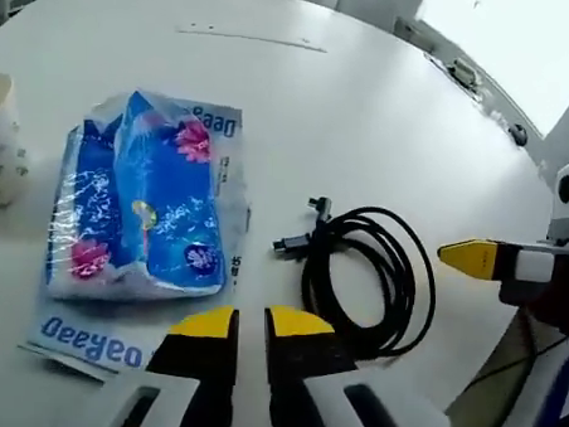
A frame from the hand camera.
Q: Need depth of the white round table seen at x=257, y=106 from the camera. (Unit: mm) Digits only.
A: 272
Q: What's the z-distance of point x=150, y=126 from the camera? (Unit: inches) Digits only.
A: 6.5
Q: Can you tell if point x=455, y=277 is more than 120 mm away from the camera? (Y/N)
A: Y
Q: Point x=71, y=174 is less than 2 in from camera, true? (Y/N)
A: N
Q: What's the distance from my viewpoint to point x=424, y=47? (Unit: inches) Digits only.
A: 74.1
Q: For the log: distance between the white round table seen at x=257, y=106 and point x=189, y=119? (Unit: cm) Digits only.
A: 10.9
